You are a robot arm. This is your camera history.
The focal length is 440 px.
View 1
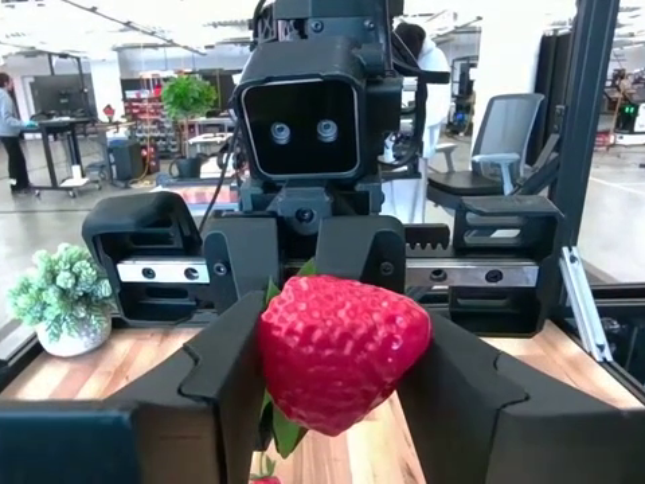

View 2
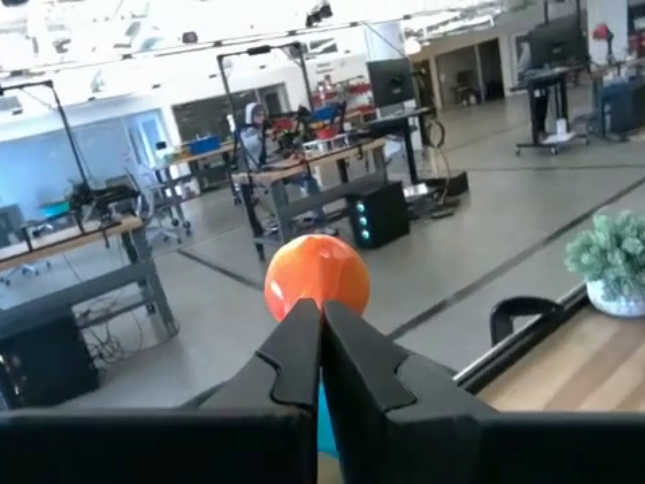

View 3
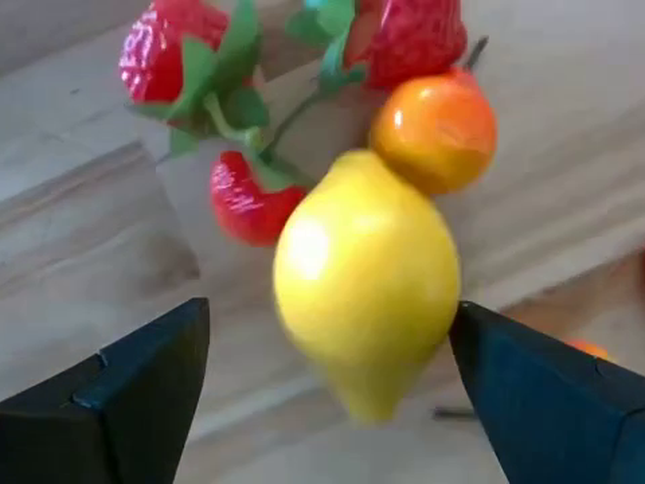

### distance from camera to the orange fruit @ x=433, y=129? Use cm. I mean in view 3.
10.1 centimetres.

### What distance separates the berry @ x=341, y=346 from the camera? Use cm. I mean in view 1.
8.1 centimetres.

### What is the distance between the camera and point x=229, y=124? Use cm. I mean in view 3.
10.3 centimetres.

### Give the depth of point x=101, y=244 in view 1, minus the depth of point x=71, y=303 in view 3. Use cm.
5.1 centimetres.

